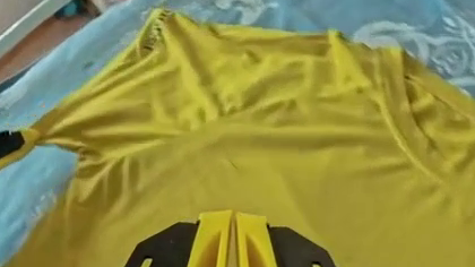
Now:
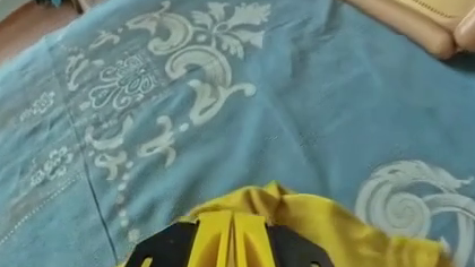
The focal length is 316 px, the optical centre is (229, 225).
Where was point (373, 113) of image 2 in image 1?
[353, 4]
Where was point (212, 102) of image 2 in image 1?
[253, 14]
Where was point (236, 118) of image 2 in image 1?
[270, 18]
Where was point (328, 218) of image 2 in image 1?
[334, 39]
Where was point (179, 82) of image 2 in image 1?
[228, 9]
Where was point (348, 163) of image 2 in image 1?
[342, 26]
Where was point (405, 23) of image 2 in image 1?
out of view
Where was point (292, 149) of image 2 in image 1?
[307, 26]
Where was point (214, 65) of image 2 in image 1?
out of view
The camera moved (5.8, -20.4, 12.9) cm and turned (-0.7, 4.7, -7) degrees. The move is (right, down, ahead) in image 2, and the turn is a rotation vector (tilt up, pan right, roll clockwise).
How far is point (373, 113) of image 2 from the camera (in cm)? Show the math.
Match in image 1: (353, 4)
Lens distortion: too large to triangulate
Depth: about 26.1 cm
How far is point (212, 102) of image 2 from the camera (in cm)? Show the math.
Match in image 1: (253, 14)
Lens distortion: too large to triangulate
Depth: about 29.3 cm
